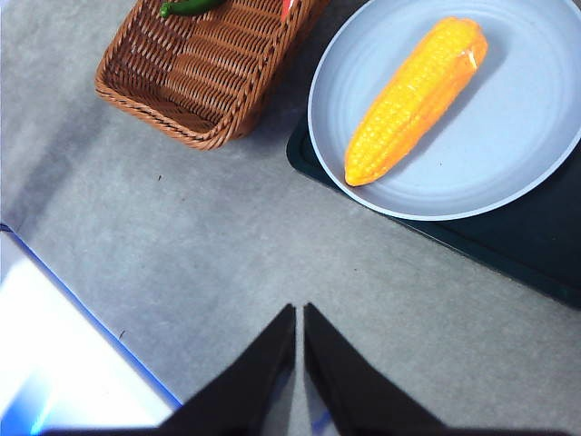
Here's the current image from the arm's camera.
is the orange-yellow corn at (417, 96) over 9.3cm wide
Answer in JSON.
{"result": false}
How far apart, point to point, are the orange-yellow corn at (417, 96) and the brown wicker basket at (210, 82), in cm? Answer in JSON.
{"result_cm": 22.1}
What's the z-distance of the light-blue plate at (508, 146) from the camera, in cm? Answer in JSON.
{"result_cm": 28.7}
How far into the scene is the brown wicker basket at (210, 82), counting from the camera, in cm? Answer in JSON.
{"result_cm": 41.1}
